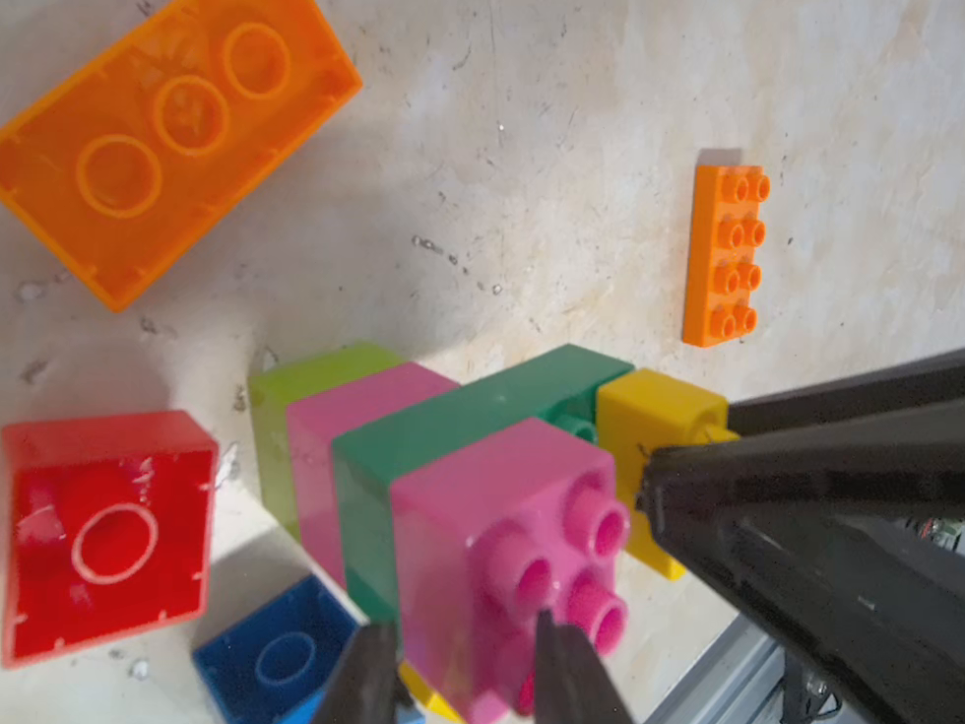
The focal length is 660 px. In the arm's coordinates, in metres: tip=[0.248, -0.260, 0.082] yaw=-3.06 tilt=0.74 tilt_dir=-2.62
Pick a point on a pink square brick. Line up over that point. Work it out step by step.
Pink square brick: pixel (492, 532)
Spot straight below the gripper: (449, 644)
Offset right in the image ≈ 0.002 m
Offset up in the image ≈ 0.019 m
Image right, in the arm's axes = (cos(yaw), sin(yaw)) = (cos(-3.06), sin(-3.06)) = (-0.997, -0.082)
Image up, in the arm's axes = (-sin(yaw), cos(yaw)) = (0.082, -0.997)
Move = offset right × image right + offset up × image up = 0.002 × (-0.997, -0.082) + 0.019 × (0.082, -0.997) = (0.000, -0.019) m
Goal = tip + move = (0.248, -0.260) + (0.000, -0.019) = (0.248, -0.279) m
Distance to move = √(0.000² + (-0.019)²) = 0.019 m
Lined up before the move (within 0.02 m)? 0.019 < 0.02, so yes
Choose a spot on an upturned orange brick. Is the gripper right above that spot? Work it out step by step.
Upturned orange brick: pixel (163, 118)
Spot straight below the gripper: (449, 644)
Offset right in the image ≈ -0.017 m
Offset up in the image ≈ 0.071 m
Image right, in the arm's axes = (cos(yaw), sin(yaw)) = (cos(-3.06), sin(-3.06)) = (-0.997, -0.082)
Image up, in the arm's axes = (-sin(yaw), cos(yaw)) = (0.082, -0.997)
Move = offset right × image right + offset up × image up = -0.017 × (-0.997, -0.082) + 0.071 × (0.082, -0.997) = (0.023, -0.069) m
Goal = tip + move = (0.248, -0.260) + (0.023, -0.069) = (0.271, -0.329) m
Distance to move = √(0.023² + (-0.069)²) = 0.073 m
Lined up (within 0.02 m)? 0.073 ≥ 0.02, so no
